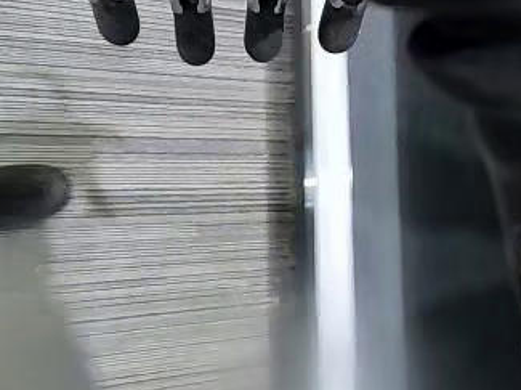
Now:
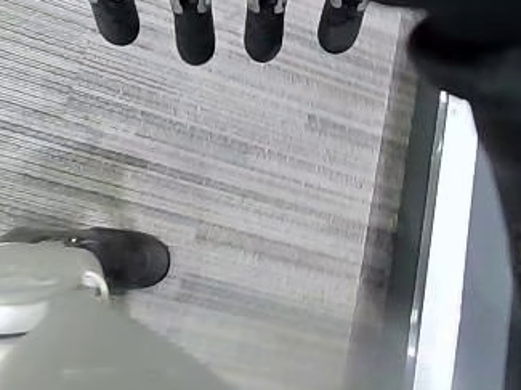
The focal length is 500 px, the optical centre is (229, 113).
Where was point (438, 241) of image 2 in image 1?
[325, 94]
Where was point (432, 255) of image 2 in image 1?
[321, 109]
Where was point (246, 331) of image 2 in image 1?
[171, 225]
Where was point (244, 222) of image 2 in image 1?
[145, 125]
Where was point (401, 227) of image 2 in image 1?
[298, 91]
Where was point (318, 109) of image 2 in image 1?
out of view
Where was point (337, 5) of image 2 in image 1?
on the gripper
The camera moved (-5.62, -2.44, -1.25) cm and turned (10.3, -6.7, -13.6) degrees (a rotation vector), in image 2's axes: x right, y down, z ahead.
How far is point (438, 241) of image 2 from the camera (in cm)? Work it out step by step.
Match in image 1: (325, 94)
Lens distortion: small
With the camera's turn undone = (325, 94) rotated by (-10.3, 6.7, 13.6) degrees = (380, 216)
Shift in x = 380 - 438 = -58 px
Pixels from centre = 380 - 229 = 151 px
Depth = (focal length × move right - pixels from centre × move ahead) / shift = (500 × (-5.62) - 151 × (-1.25)) / (-58) = (-2810 - (-188.75)) / (-58) = -2621.25 / (-58) = 45.2 cm
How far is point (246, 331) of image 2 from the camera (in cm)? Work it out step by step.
Match in image 1: (171, 225)
Lens distortion: small
With the camera's turn undone = (171, 225) rotated by (-10.3, 6.7, 13.6) degrees = (191, 311)
Shift in x = 191 - 246 = -55 px
Pixels from centre = 191 - 229 = -38 px
Depth = (focal length × move right - pixels from centre × move ahead) / shift = (500 × (-5.62) - (-38) × (-1.25)) / (-55) = (-2810 - 47.5) / (-55) = -2857.5 / (-55) = 52.0 cm
